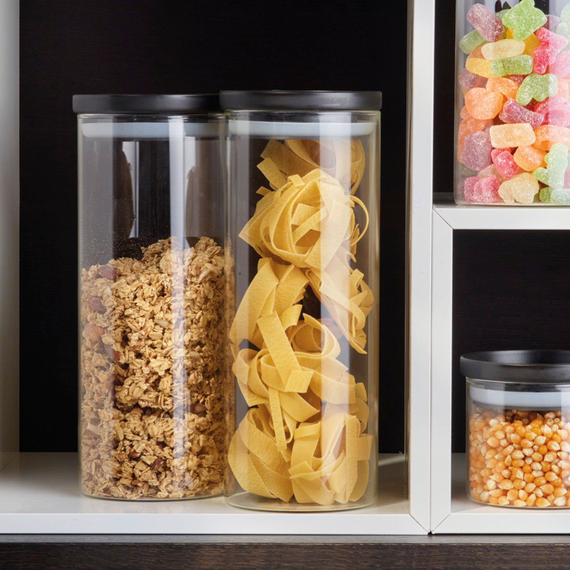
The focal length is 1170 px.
Please work out how wide the cylindrical container near <302, 299> is. Measure in inches. Round it.

The cylindrical container near <302, 299> has a width of 4 inches.

Would you say the gummy candy near <512, 135> is wider than 1.1 inches? Write 1 for yes and 0 for no.

0

How long is it, the pink gummy candy near <520, 114> (inches)? Round it.

The longest side of the pink gummy candy near <520, 114> is approximately 1 inch.

Estimate the actual length of the cylindrical container near <302, 299>. Measure in inches. Round it.

The longest measurement of the cylindrical container near <302, 299> is around 11 inches.

wondering how long the green gummy candy near <512, 66> is
Measure in inches. Round it.

The object referred to as the green gummy candy near <512, 66> is roughly 1 inch long.

